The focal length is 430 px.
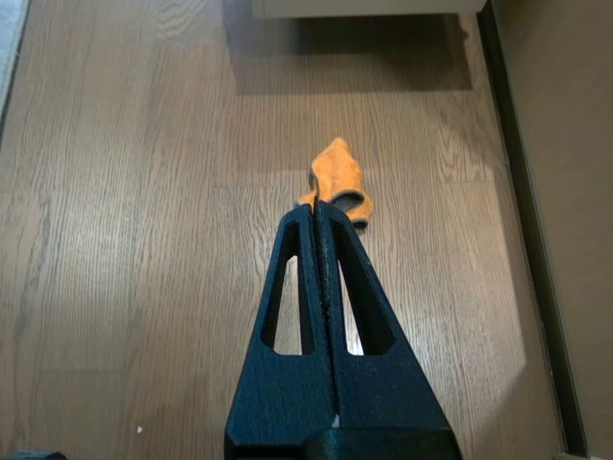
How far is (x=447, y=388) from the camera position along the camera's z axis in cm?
64.6

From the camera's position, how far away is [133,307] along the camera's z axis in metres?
0.660

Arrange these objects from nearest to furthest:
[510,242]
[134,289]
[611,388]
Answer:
[611,388] → [134,289] → [510,242]

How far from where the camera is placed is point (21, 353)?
0.630m

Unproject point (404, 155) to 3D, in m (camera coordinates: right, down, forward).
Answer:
(0.168, -0.131, 0.776)

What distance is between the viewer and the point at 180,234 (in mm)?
703

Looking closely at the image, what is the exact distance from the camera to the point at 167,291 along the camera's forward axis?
671 millimetres

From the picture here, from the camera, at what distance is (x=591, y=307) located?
58.2 centimetres

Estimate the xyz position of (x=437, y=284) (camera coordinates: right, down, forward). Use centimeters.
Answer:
(20.4, 8.6, 69.9)

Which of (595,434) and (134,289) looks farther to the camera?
(134,289)

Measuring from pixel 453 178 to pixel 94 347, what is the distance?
2.139ft

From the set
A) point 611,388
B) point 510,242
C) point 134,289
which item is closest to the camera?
point 611,388

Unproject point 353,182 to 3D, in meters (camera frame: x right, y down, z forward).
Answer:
(0.071, -0.076, 0.692)

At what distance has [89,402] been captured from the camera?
612 millimetres

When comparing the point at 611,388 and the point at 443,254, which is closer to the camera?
the point at 611,388

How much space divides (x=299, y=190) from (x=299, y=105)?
0.172m

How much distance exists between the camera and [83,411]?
1.994 feet

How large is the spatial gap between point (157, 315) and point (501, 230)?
0.579 metres

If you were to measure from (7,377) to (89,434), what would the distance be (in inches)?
6.27

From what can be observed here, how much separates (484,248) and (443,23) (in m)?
0.474

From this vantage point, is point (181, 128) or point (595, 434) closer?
point (595, 434)

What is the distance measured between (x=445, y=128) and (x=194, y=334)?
56.4 cm

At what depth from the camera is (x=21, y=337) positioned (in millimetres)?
637
